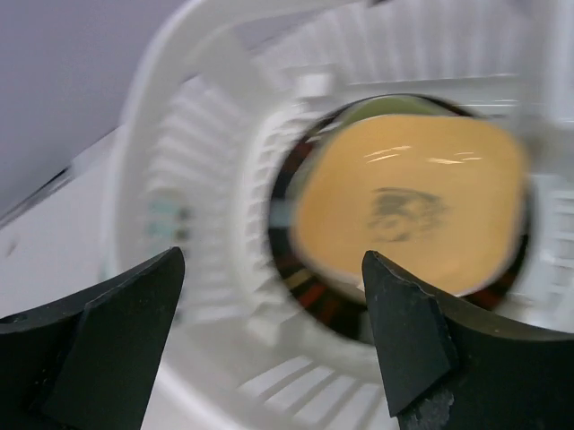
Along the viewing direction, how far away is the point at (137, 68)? Approx. 19.2in.
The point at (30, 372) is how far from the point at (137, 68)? Approx. 20.2in.
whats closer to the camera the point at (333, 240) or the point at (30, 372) The point at (30, 372).
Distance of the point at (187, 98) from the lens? Approx. 14.3in.
